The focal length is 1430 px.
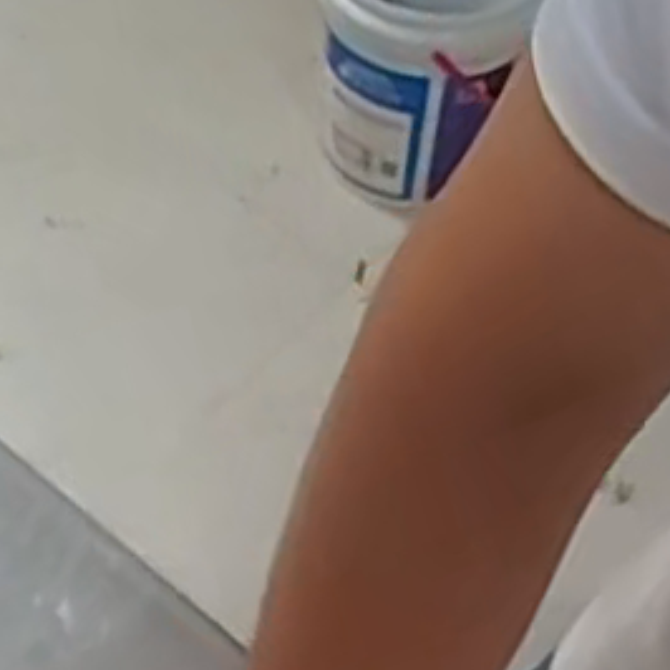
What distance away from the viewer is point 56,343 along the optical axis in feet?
5.973

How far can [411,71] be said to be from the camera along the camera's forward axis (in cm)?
173.2

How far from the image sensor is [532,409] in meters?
0.408

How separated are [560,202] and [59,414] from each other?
1470 millimetres

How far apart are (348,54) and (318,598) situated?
1.418 metres

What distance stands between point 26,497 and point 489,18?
1051 mm

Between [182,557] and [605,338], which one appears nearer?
[605,338]

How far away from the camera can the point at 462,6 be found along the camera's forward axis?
5.424 ft

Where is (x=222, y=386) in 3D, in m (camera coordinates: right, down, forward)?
(-0.144, 0.067, 1.830)

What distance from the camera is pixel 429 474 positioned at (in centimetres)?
41.4

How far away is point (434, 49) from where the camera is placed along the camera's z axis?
66.33 inches

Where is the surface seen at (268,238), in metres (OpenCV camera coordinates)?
(-0.087, -0.126, 1.863)

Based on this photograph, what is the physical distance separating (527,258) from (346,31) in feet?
4.404

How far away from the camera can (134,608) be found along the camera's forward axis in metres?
0.728

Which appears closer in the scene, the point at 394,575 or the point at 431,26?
the point at 394,575

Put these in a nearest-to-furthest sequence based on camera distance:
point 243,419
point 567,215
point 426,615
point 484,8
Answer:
1. point 567,215
2. point 426,615
3. point 484,8
4. point 243,419

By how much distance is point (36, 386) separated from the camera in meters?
1.802

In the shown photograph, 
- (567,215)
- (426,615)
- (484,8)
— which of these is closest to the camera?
(567,215)

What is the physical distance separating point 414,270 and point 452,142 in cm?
147.4

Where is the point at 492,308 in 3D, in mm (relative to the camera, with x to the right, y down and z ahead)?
(44, -7, 399)

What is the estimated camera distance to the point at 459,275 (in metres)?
0.398

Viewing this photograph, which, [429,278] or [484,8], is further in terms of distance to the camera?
[484,8]

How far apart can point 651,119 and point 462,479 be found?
13.1cm
